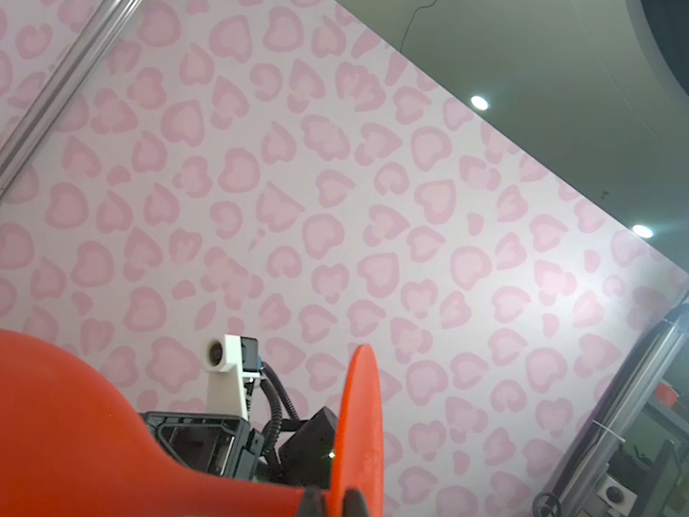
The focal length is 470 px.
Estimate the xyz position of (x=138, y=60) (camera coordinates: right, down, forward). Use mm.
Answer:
(-340, -304, 757)

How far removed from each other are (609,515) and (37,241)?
1.014 meters

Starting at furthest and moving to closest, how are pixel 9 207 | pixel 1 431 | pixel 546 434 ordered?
pixel 546 434
pixel 9 207
pixel 1 431

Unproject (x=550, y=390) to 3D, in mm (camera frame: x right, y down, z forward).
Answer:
(350, 210, 827)

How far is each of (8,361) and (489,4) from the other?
8.495ft

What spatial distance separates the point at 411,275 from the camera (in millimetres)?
813

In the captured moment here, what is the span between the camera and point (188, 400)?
78.4 centimetres

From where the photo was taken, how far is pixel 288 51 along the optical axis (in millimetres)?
783

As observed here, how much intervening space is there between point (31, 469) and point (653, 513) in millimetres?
771

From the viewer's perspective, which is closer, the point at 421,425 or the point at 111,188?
the point at 111,188

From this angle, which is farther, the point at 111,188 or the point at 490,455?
the point at 490,455

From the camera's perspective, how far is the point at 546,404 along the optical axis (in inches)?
32.53

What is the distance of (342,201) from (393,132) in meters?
0.141

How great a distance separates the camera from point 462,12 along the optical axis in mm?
2453

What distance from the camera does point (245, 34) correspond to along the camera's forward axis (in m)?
0.773

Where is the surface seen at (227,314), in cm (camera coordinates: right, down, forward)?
(-19.7, 8.6, 78.8)

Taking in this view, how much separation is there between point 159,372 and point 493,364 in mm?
561

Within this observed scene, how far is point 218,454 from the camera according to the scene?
37.9cm

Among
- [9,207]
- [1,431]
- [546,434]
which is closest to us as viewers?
[1,431]

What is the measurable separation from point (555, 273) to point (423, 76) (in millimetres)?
388

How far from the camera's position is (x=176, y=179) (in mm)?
772

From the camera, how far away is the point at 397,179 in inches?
31.82

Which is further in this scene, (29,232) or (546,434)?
(546,434)
